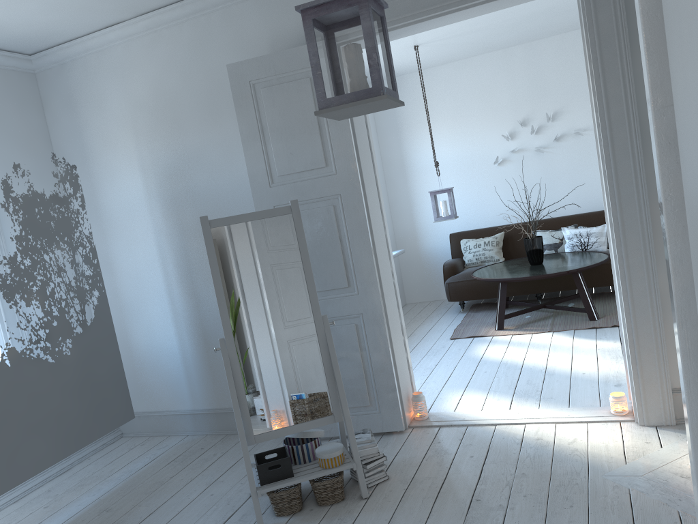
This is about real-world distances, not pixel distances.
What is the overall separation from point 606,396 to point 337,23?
2893mm

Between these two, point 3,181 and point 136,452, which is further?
point 136,452

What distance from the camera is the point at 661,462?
110 inches

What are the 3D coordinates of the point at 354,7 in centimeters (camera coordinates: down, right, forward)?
(-76, 1, 173)

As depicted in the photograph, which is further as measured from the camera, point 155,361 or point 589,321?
point 589,321

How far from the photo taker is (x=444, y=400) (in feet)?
13.4

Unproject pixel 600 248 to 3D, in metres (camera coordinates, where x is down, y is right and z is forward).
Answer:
(-0.25, 2.62, 6.31)

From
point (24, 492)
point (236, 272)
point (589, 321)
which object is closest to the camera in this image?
point (236, 272)

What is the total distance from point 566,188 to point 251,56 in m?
4.45

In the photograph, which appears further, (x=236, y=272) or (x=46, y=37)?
(x=46, y=37)

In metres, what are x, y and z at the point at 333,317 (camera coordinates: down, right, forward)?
(0.27, -0.09, 3.65)

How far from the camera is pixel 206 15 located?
375cm

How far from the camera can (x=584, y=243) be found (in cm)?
636

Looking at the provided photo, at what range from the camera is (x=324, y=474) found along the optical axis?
9.60ft

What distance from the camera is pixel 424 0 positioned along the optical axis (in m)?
3.21

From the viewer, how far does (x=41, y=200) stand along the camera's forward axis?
360 cm

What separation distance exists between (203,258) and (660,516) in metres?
2.98

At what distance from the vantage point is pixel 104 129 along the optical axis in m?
4.18

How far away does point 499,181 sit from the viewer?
281 inches

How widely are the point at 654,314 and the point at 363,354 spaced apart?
5.25 feet

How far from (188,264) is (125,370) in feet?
3.40

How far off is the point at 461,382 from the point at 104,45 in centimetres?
339

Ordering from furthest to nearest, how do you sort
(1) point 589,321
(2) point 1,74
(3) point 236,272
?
(1) point 589,321 → (2) point 1,74 → (3) point 236,272
